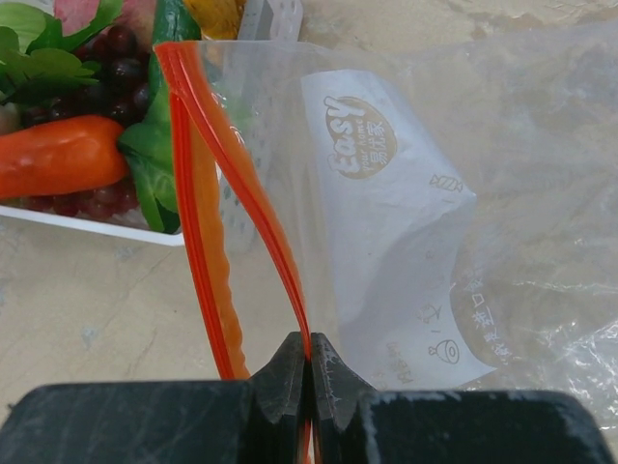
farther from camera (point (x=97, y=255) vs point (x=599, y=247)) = point (x=97, y=255)
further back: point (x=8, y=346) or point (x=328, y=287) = point (x=8, y=346)
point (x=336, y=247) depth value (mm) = 250
